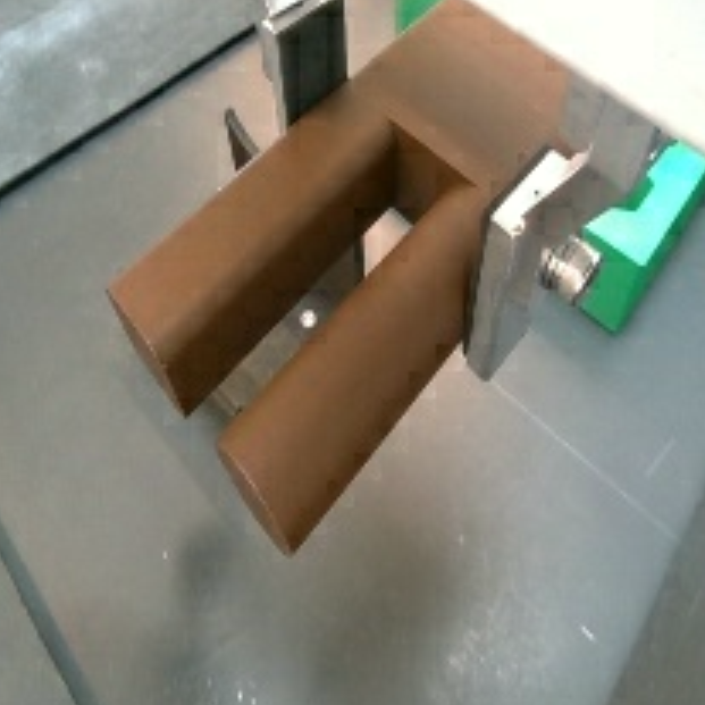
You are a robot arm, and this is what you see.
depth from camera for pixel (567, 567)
roughly 0.276 m
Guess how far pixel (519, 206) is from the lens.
roughly 0.103 m
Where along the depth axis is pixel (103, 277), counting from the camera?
roughly 0.393 m
